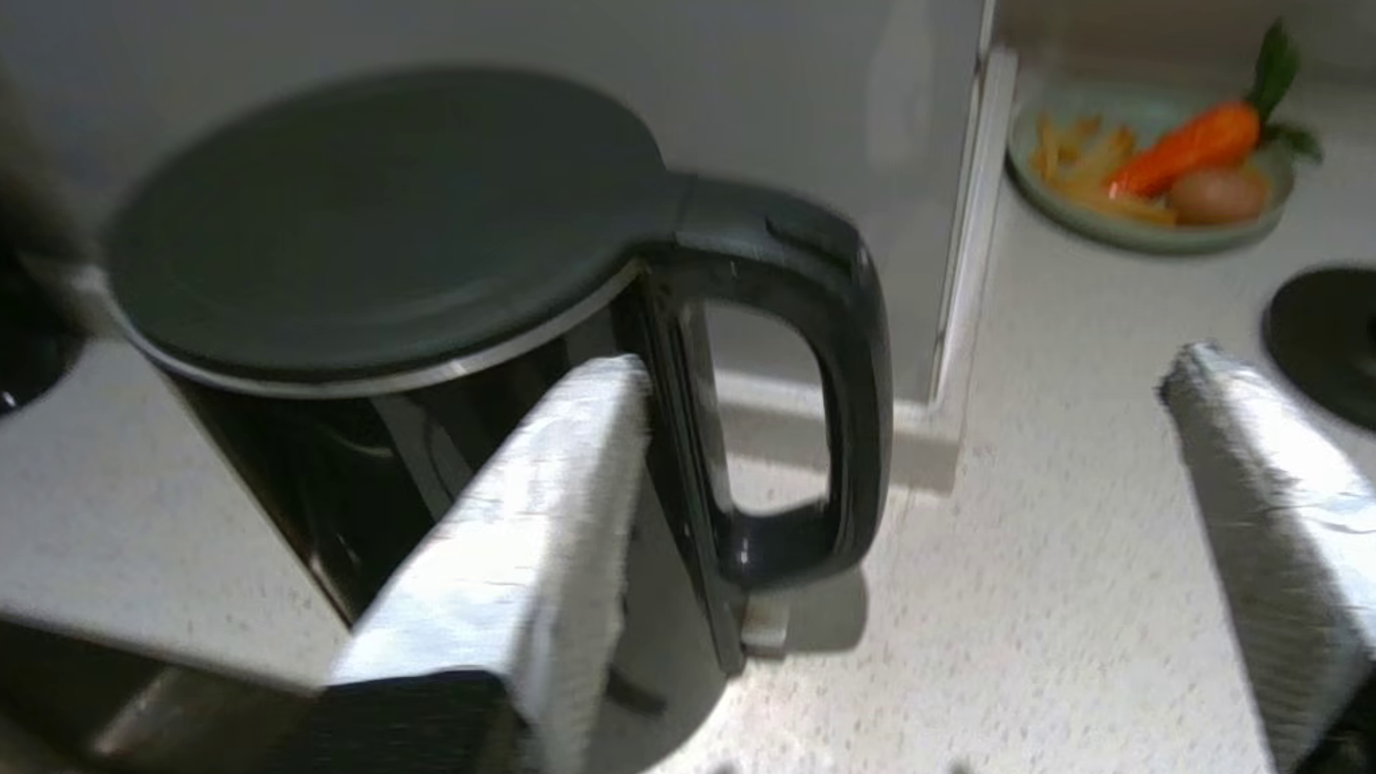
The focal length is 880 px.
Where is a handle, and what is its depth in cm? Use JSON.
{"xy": [764, 254], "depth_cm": 20.3}
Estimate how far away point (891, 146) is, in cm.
31.7
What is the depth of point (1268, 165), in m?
0.61
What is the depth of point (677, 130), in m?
0.33
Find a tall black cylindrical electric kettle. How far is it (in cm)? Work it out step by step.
Location: (434, 233)
Edges: (116, 302), (890, 406)
Span in pixels = sqrt((890 - 116)^2 + (406 - 302)^2) = 781 px
Real span ≈ 17.5 cm
Distance from the camera = focal length * real span / span in pixels = 880 * 17.5 / 781 = 19.7 cm
